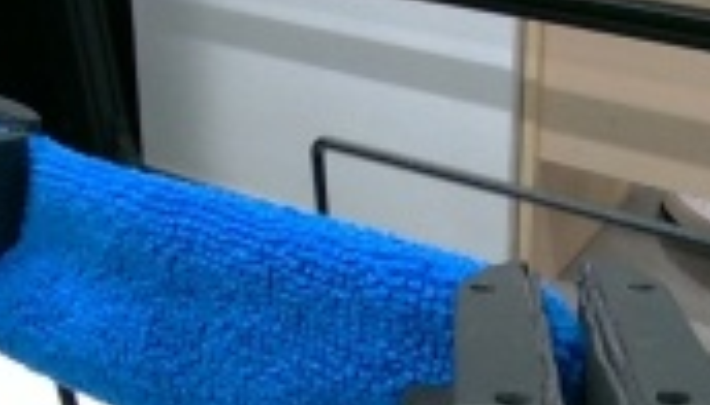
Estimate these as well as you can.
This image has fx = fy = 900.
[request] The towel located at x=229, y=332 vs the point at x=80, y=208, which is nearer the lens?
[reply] the towel located at x=229, y=332
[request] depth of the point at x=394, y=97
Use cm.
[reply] approximately 170 cm
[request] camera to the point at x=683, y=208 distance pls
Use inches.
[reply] approximately 72 in
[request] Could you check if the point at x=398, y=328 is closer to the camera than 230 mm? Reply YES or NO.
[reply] YES
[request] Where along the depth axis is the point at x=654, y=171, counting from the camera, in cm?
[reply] approximately 146 cm
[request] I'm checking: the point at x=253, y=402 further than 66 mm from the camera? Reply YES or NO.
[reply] YES
